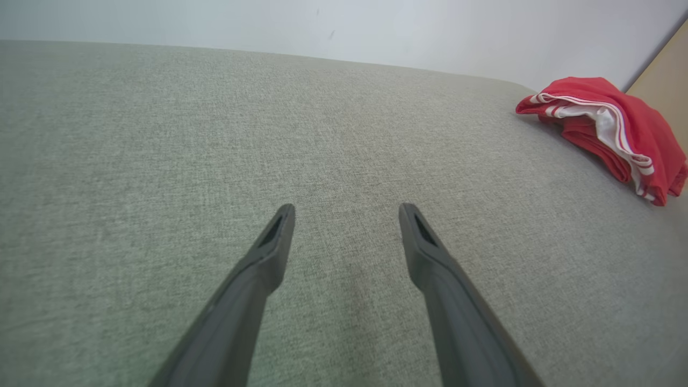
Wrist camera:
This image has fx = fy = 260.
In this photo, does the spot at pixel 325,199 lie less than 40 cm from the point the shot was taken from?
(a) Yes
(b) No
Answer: (a)
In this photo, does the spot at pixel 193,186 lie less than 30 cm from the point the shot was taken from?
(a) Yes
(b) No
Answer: (a)
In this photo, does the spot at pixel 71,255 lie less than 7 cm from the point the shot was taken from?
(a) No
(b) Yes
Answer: (a)
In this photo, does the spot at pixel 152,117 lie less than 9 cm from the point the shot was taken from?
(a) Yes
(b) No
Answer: (b)
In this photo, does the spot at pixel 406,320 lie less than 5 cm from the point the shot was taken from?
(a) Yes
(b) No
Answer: (b)
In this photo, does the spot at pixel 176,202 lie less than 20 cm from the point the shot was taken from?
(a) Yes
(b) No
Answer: (a)
